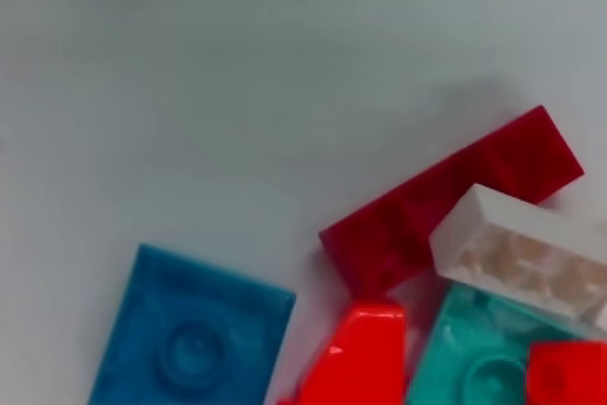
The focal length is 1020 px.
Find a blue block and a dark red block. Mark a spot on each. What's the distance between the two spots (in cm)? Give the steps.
Blue block: at (194, 343), depth ~ 19.3 cm
Dark red block: at (377, 246), depth ~ 19.1 cm
Gap across the image ~ 3.9 cm
Depth gap = 19.3 - 19.1 = 0.2 cm
Distance = sqrt(gap across the image**2 + depth gap**2) = sqrt(3.9**2 + 0.2**2) = 3.9 cm
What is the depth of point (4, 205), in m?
0.204
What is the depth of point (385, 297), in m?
0.195
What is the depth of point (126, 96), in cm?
20.5
